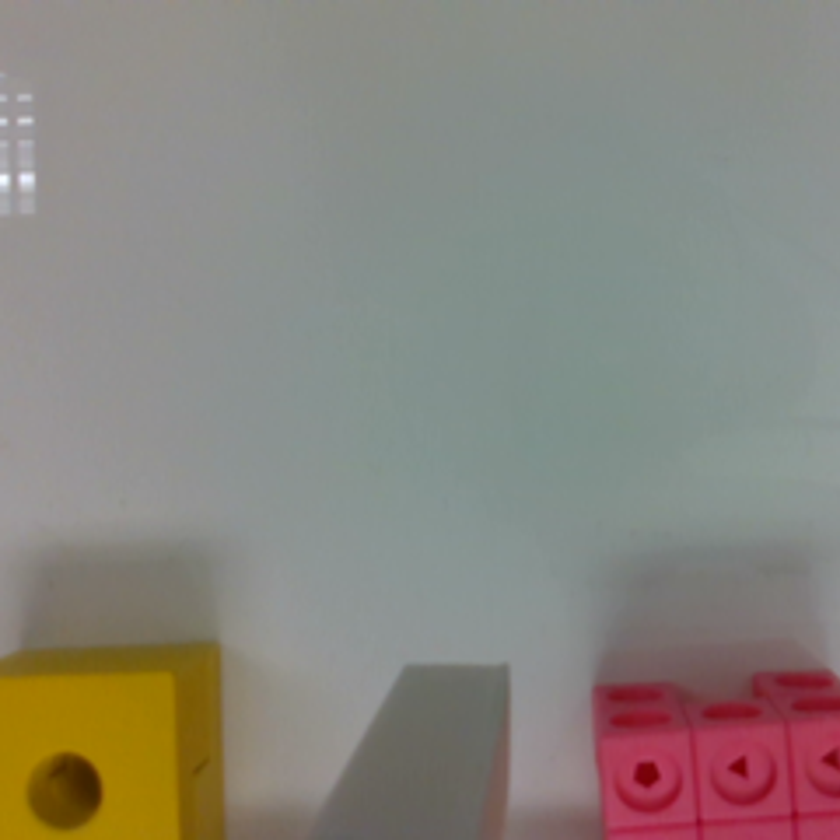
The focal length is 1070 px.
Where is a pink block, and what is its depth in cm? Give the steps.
Pixel: (740, 747)
Endpoints: (696, 765), (786, 756)
Apparent span = √((786 − 696)² + (765 − 756)²) = 90 px
True span ≈ 1.9 cm
Depth = focal length × true span ÷ apparent span = 1070 × 1.9 ÷ 90 = 22.6 cm
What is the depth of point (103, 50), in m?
0.26
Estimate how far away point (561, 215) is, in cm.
25.9
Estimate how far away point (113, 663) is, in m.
0.24
